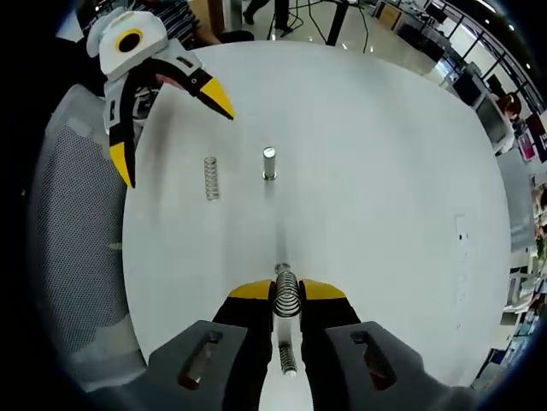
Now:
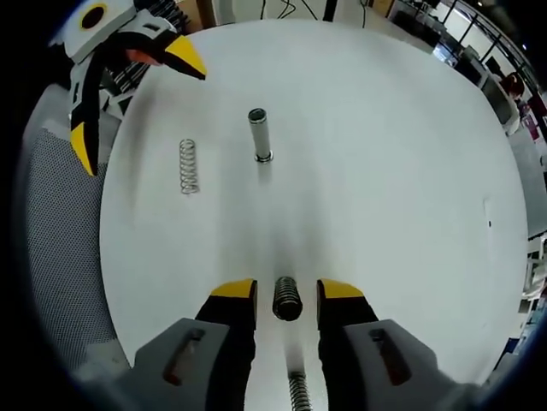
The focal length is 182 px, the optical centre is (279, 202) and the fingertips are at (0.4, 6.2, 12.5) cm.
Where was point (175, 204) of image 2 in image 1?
[199, 207]
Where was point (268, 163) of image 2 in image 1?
[273, 181]
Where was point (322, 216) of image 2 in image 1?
[312, 227]
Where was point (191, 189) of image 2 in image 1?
[213, 196]
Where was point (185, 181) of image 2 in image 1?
[209, 190]
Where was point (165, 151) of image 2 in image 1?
[188, 158]
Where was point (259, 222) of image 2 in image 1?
[263, 230]
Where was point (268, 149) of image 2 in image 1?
[273, 171]
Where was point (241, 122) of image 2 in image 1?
[253, 146]
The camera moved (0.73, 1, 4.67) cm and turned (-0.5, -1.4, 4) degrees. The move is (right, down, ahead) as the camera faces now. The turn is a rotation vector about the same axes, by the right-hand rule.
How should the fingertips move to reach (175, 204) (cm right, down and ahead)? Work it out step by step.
Match in image 1: (199, 207)
Lens distortion: too large to triangulate
Depth by eye ≈ 14.6 cm
Right of the camera ≈ -9.5 cm
Down from the camera ≈ 0.1 cm
Offset = (right, down, depth) - fingertips = (-9.5, 0.1, 14.6) - (0.4, 6.2, 12.5) = (-9.9, -6.1, 2.1) cm
Would the fingertips close on that exact spot? no
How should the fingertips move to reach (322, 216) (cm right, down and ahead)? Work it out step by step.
Match in image 1: (312, 227)
Lens distortion: small
Without the rotation = (312, 227) rotated by (0.5, 1.4, -4) degrees = (318, 223)
Parallax in y = 223 - 216 = 7 px, too small to triangulate
Depth by eye ≈ 14.5 cm
Right of the camera = (x - centre x) · depth / focal length = (322 - 279) · 14.5 / 182 = 3.4 cm
Down from the camera = (y - centre y) · depth / focal length = (216 - 202) · 14.5 / 182 = 1.1 cm
Offset = (right, down, depth) - fingertips = (3.4, 1.1, 14.5) - (0.4, 6.2, 12.5) = (3.0, -5.1, 2.0) cm
Would the fingertips close on that exact spot? no
